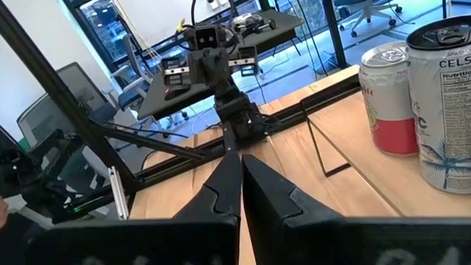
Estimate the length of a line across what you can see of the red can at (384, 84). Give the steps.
Real size ≈ 12.4 cm
Endpoints: (380, 46), (393, 153)
Size in pixels = √((393 − 380)² + (153 − 46)²) = 108 px
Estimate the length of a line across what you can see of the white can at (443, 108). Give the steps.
Real size ≈ 15.8 cm
Endpoints: (443, 20), (443, 189)
Size in pixels = 189 − 20 = 169 px
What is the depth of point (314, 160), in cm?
58.5
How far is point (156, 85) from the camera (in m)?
1.467
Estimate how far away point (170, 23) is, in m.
3.337
